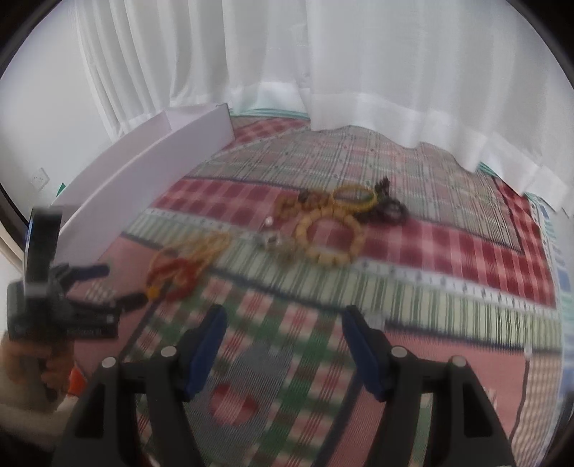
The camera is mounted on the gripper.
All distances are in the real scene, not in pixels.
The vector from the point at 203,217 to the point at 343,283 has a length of 22.3 cm.
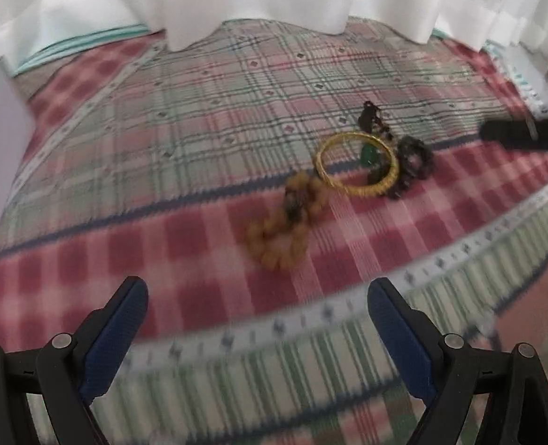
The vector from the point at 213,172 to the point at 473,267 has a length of 22.4 cm.
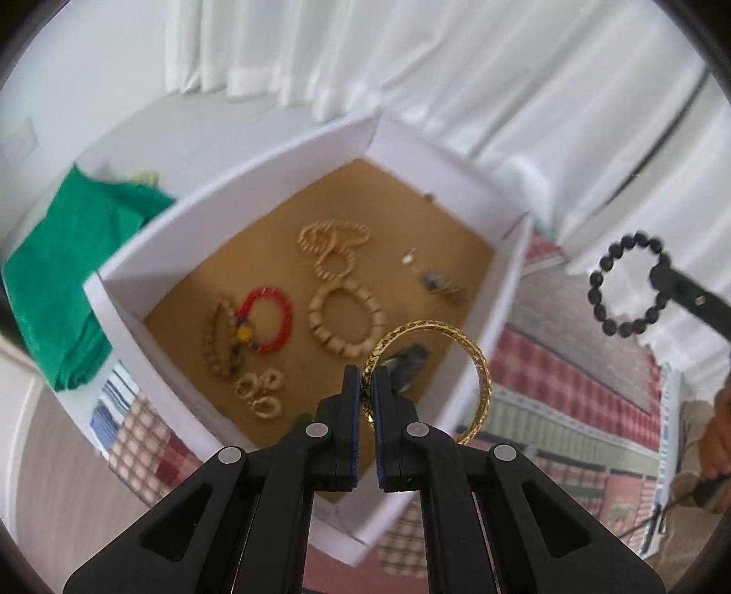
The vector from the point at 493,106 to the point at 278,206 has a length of 43.5 cm.
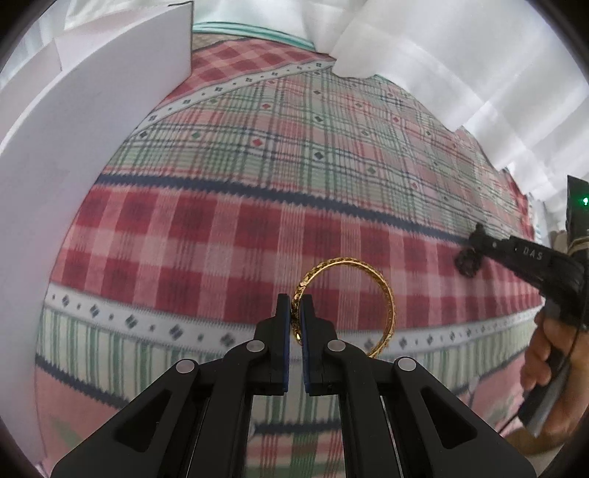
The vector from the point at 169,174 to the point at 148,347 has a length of 12.2 cm.
